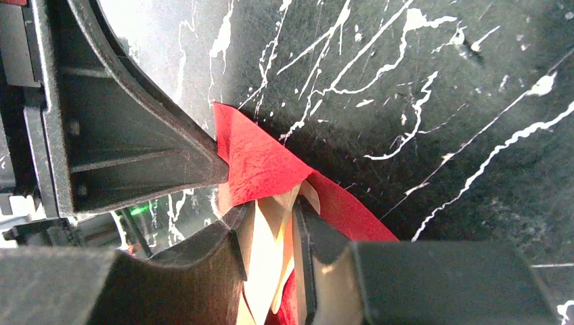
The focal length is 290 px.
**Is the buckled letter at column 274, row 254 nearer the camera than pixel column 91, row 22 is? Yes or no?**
No.

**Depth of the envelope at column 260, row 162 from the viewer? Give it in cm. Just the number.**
14.0

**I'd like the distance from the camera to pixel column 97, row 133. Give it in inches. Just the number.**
4.9

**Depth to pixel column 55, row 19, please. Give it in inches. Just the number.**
3.9

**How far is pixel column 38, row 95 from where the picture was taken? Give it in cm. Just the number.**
10.8

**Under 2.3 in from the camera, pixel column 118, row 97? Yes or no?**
No.

